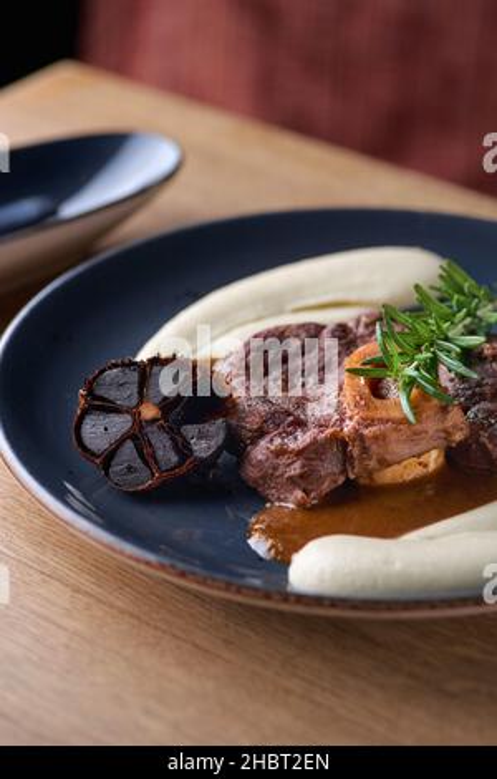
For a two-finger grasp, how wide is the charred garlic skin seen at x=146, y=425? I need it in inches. The charred garlic skin seen at x=146, y=425: about 2.1 in.
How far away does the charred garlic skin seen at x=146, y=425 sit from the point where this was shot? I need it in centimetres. Its depth is about 61.0 cm.
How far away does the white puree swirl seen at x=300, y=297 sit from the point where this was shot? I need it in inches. It's roughly 27.9 in from the lens.
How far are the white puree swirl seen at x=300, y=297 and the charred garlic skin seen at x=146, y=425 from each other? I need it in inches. 4.9 in
